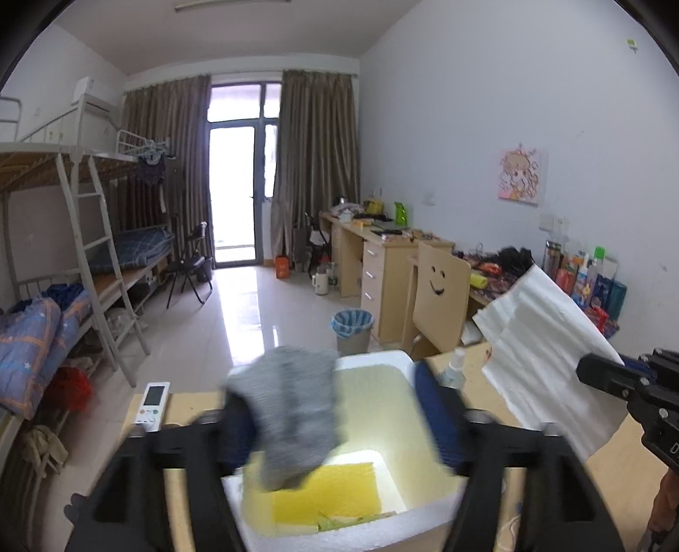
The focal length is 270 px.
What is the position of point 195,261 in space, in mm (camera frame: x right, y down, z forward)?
(-1427, -168, 2392)

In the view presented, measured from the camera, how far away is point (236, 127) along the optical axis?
2991 mm

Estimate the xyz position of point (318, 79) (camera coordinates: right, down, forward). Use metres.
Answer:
(-0.294, -2.654, 2.894)

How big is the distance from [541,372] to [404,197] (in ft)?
8.02

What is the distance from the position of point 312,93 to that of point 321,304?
2736 mm

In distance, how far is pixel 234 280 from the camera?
301.6cm

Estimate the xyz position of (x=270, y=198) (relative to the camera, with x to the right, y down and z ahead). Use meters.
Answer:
(-0.909, -1.031, 3.384)

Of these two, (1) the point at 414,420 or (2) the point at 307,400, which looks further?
(1) the point at 414,420

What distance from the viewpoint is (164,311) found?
216.1 centimetres

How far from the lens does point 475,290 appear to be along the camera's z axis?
2.890 feet

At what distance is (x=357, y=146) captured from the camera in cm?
333.0

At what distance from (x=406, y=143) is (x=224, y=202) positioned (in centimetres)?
238.7

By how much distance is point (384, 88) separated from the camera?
2445 millimetres

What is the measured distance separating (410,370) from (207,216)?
3.52 meters

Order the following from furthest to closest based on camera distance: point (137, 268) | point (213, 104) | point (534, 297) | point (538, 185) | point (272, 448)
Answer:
1. point (213, 104)
2. point (137, 268)
3. point (538, 185)
4. point (534, 297)
5. point (272, 448)

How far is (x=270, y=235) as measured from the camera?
3.48 metres

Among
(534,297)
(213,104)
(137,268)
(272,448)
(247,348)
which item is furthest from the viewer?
(213,104)

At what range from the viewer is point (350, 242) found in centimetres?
245.8

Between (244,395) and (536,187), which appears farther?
(536,187)

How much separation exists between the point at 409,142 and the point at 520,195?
4.325 ft

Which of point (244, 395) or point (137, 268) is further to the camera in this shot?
point (137, 268)

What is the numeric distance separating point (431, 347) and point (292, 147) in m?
2.90

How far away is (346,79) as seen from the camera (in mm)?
2986
